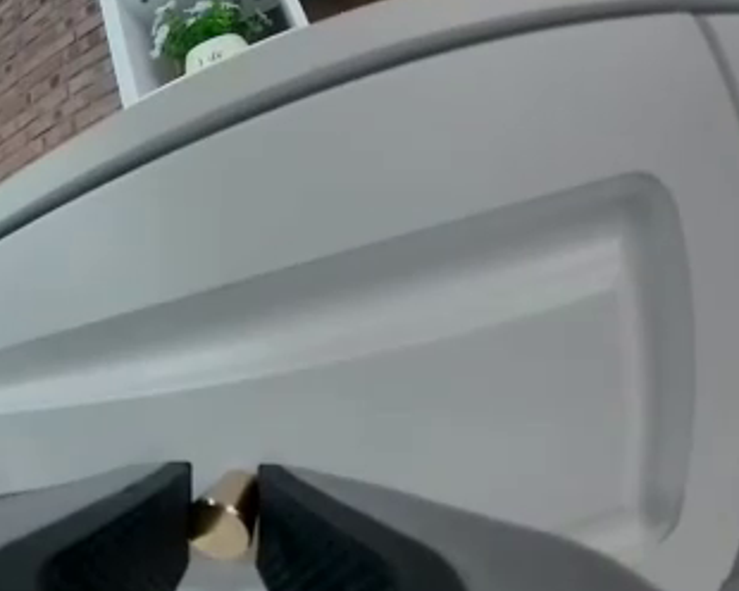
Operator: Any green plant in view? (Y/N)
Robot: Y
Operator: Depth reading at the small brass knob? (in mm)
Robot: 88 mm
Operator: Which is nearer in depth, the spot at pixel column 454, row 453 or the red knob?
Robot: I don't see any red knob in this image.
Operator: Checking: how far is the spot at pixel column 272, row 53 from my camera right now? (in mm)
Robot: 94 mm
